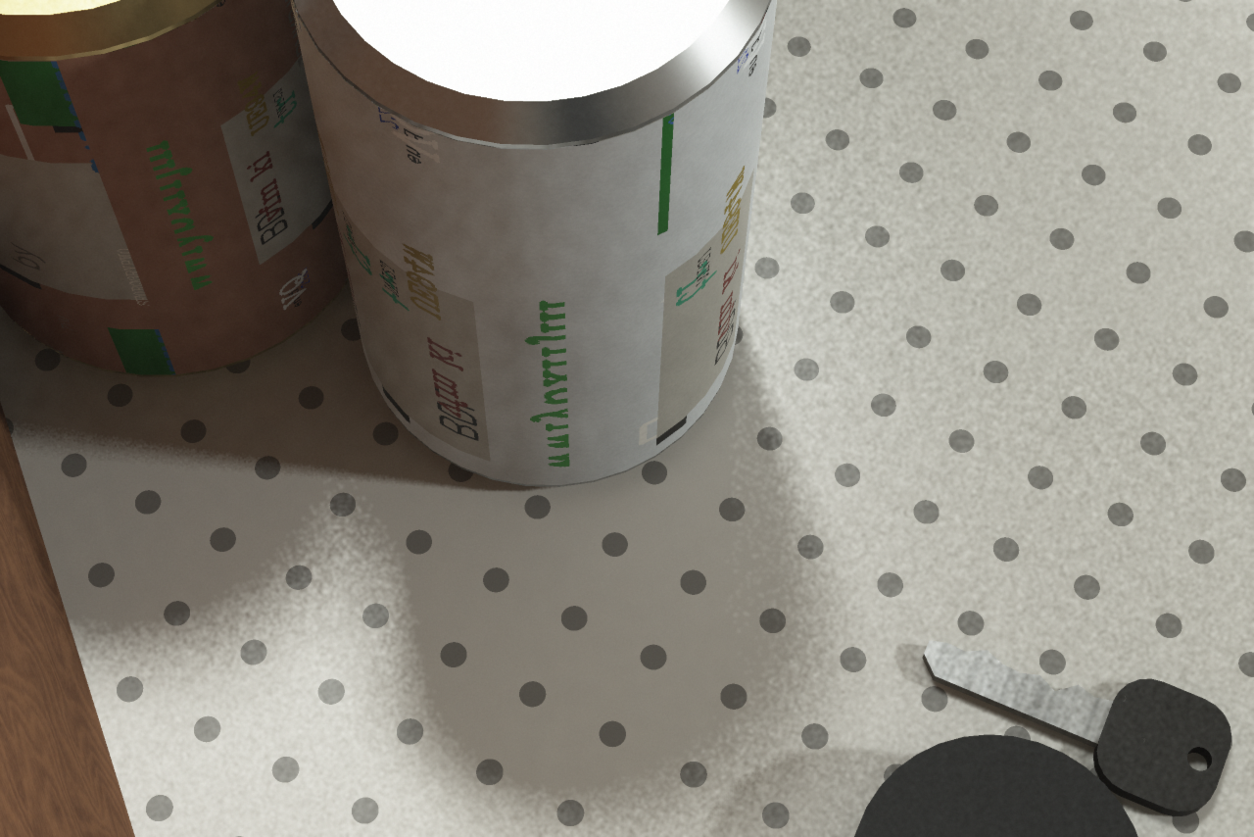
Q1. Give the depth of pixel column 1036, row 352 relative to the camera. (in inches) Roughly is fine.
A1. about 17 inches

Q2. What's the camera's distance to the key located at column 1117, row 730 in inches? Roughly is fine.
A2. about 15 inches

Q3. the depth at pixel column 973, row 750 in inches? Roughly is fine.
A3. about 15 inches

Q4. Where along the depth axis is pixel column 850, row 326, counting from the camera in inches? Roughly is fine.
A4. about 17 inches

